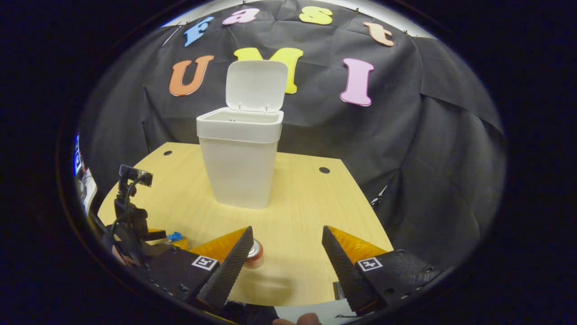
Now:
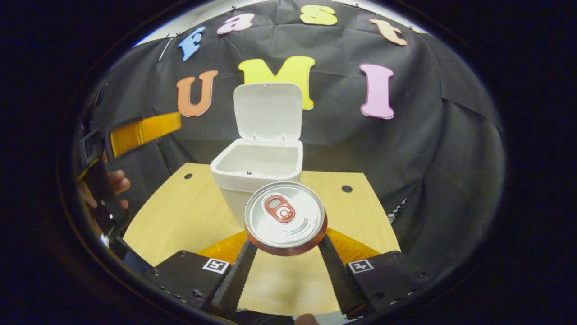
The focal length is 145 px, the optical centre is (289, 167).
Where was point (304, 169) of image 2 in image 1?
[281, 150]
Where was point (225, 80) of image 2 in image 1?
[219, 64]
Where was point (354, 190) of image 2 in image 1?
[332, 172]
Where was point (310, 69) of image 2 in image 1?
[298, 59]
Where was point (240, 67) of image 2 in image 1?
[235, 53]
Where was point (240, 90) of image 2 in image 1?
[235, 65]
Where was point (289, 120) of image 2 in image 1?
[273, 93]
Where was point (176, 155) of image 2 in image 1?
[158, 134]
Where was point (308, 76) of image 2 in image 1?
[295, 64]
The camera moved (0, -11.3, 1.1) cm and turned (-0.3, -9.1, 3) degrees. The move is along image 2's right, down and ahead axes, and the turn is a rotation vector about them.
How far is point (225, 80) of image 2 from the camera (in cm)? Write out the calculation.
Same point in image 1: (219, 64)
Lens distortion: too large to triangulate
Depth by eye ≈ 53.1 cm
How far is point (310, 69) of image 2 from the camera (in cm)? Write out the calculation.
Same point in image 1: (298, 59)
Lens distortion: too large to triangulate
Depth by eye ≈ 47.2 cm
